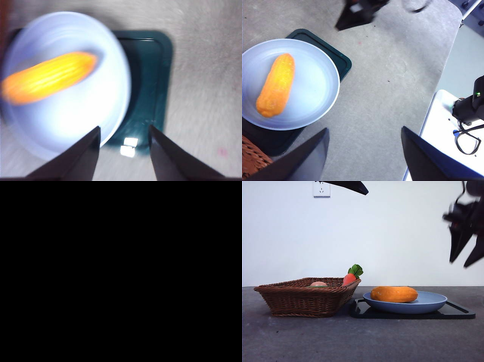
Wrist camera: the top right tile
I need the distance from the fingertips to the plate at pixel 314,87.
0.280 metres
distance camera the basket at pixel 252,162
0.254 metres
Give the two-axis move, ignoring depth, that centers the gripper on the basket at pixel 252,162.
0.169 metres left / 0.118 metres down
